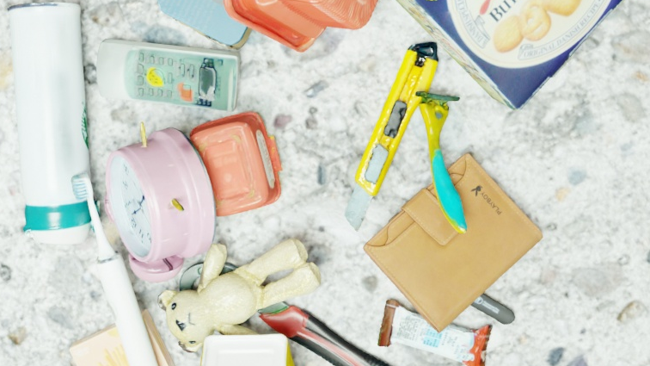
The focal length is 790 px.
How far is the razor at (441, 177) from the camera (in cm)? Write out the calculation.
Edges: (437, 93), (461, 233)
True span across the line of sight ≈ 12.5 cm
Apparent span = √((461 − 437)² + (233 − 93)²) = 142 px
Distance from the camera = focal length × true span / apparent span = 790 × 12.5 / 142 = 69.5 cm
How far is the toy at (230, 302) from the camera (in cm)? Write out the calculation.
Edges: (170, 332), (301, 241)
True span across the line of sight ≈ 14.5 cm
Apparent span = √((301 − 170)² + (332 − 241)²) = 160 px
Distance from the camera = focal length × true span / apparent span = 790 × 14.5 / 160 = 71.6 cm
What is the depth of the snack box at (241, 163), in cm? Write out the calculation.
Edges: (225, 116), (255, 208)
True span across the line of sight ≈ 8.8 cm
Apparent span = √((255 − 225)² + (208 − 116)²) = 97 px
Distance from the camera = focal length × true span / apparent span = 790 × 8.8 / 97 = 71.7 cm
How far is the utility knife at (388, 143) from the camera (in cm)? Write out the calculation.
Edges: (429, 42), (352, 225)
True span across the line of sight ≈ 18.4 cm
Apparent span = √((429 − 352)² + (225 − 42)²) = 199 px
Distance from the camera = focal length × true span / apparent span = 790 × 18.4 / 199 = 73.0 cm
